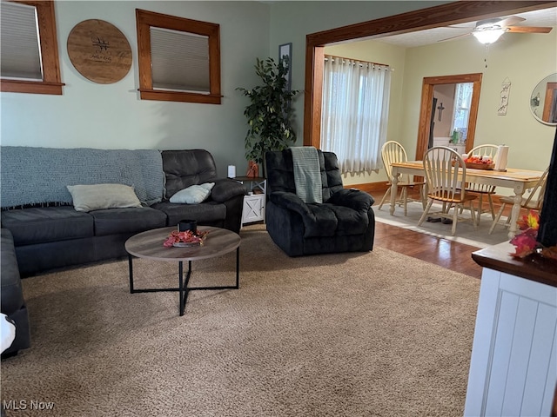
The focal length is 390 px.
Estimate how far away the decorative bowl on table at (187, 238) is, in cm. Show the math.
Opposite edges: (165, 238), (205, 238)
Physical size ~ 26.2 cm
Apparent size = 205 - 165 = 40 px
Distance from the camera = focal length * physical size / apparent size = 390 * 26.2 / 40 = 255.4 cm
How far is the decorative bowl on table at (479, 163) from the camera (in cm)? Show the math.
Opposite edges: (464, 161), (494, 164)
Physical size ~ 35.8 cm
Apparent size = sqrt((494 - 464)**2 + (164 - 161)**2) = 30 px
Distance from the camera = focal length * physical size / apparent size = 390 * 35.8 / 30 = 465.4 cm
